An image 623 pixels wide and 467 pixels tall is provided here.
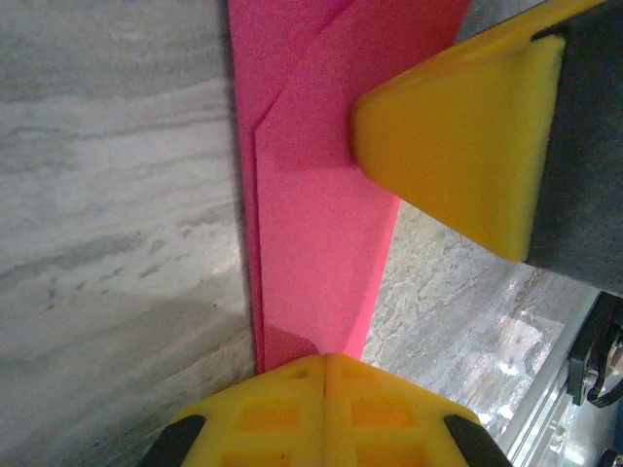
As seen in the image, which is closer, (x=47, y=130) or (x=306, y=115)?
(x=47, y=130)

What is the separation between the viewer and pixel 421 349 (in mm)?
128

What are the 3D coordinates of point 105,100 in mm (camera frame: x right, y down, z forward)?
(-29, -18, 52)

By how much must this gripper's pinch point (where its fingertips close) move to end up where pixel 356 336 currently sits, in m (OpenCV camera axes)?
(0.009, -0.008, 0.007)

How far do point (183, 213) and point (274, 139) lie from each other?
0.021m

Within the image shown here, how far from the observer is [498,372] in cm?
18.8

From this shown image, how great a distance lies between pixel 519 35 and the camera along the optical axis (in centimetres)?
6.2

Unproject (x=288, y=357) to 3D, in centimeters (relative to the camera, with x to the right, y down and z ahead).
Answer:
(-0.6, 2.7, 8.5)

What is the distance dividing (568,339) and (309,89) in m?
0.295

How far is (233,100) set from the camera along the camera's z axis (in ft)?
0.211

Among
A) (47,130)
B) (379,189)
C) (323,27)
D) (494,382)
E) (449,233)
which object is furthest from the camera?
(494,382)

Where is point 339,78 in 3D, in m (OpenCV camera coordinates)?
(0.005, -0.032, 0.077)

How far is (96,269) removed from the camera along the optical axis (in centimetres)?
5.6

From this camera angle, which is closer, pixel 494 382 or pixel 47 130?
pixel 47 130

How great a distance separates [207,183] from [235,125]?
1.1cm

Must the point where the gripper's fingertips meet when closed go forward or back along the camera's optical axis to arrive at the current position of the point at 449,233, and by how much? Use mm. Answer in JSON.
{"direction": "forward", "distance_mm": 31}

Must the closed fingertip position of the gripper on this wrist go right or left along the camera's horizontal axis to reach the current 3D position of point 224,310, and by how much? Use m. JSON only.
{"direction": "left", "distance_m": 0.019}

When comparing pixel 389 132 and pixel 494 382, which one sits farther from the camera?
pixel 494 382

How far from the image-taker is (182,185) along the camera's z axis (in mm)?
62

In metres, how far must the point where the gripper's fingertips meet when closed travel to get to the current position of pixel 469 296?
0.078

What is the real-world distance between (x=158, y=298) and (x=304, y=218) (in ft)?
0.104

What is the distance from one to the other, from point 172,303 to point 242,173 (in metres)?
0.025

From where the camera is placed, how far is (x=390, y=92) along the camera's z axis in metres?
0.071

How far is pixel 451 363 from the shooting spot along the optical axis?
0.481ft

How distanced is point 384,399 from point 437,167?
0.043m

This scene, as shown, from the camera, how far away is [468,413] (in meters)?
0.065

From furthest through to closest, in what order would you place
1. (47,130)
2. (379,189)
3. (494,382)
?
(494,382)
(379,189)
(47,130)
